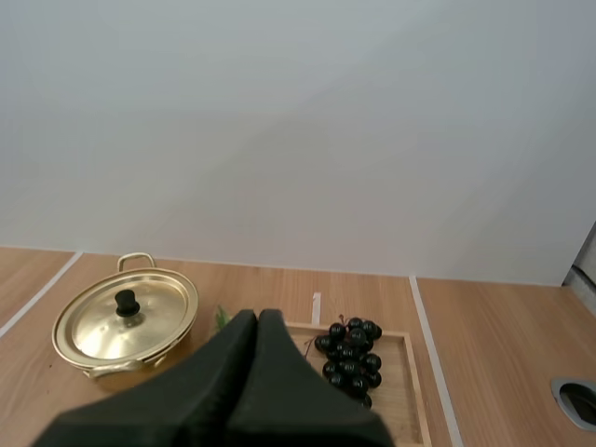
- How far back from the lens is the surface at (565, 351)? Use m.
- 0.504 m
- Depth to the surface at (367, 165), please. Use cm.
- 53.1 cm
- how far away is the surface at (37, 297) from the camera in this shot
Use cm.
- 57.6 cm
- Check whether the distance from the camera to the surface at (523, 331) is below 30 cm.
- Nope
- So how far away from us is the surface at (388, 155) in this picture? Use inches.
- 20.5 in
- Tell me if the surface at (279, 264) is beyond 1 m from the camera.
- Nope
